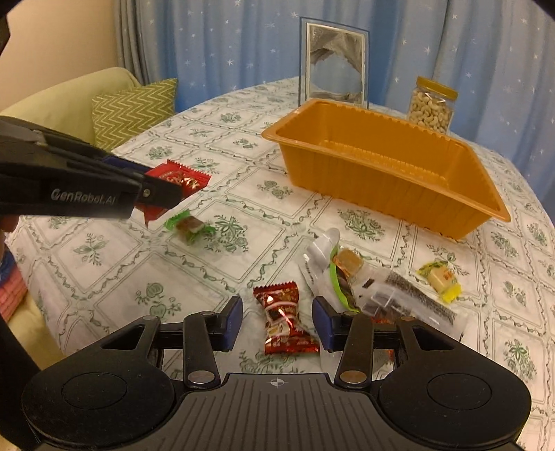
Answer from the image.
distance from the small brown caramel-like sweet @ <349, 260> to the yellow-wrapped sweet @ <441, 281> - 8.5 centimetres
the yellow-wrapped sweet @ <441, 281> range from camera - 18.6 centimetres
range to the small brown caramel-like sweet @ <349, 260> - 20.0 centimetres
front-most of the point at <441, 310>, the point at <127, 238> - the point at <441, 310>
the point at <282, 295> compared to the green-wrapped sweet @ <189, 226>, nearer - the point at <282, 295>
